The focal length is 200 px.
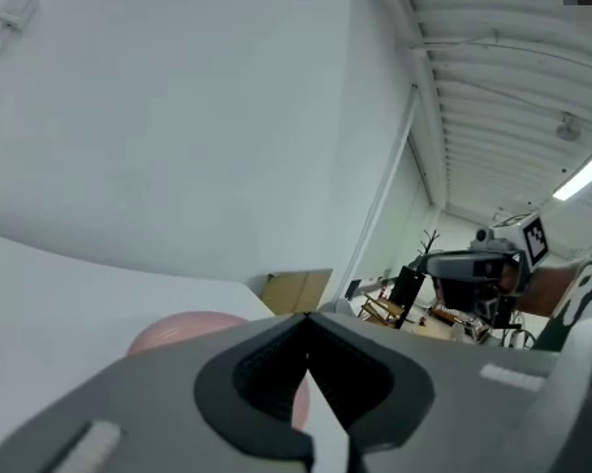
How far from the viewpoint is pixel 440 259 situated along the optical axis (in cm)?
20.1

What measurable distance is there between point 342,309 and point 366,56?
1.769m

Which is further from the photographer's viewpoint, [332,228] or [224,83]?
[332,228]

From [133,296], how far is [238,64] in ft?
2.229

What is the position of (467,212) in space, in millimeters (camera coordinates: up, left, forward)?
(501, -4046, 3648)

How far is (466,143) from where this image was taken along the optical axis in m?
1.771

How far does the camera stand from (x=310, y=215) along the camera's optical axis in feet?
3.168

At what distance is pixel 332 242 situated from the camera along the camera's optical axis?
3.978ft

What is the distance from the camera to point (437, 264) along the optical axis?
20.1 centimetres

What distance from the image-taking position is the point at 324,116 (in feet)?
2.549

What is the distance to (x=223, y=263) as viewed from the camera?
0.725 metres

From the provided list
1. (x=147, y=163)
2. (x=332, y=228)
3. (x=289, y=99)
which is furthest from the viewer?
(x=332, y=228)

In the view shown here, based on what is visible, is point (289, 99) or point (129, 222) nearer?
point (129, 222)

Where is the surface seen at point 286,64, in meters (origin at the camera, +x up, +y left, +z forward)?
(0.622, 0.043, 0.559)

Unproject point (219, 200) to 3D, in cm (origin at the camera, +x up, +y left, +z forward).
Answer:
(11.6, 25.6, 62.5)

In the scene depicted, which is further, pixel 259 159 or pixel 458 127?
pixel 458 127

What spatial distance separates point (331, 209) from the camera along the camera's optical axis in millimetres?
1072

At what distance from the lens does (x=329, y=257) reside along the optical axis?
126.2 centimetres

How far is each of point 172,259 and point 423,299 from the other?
451.2 centimetres

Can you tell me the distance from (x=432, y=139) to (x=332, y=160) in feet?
5.872

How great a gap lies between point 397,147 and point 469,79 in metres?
0.952

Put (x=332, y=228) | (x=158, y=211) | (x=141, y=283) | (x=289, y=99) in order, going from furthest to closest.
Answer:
1. (x=332, y=228)
2. (x=289, y=99)
3. (x=158, y=211)
4. (x=141, y=283)

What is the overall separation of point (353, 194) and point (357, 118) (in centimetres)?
45.3
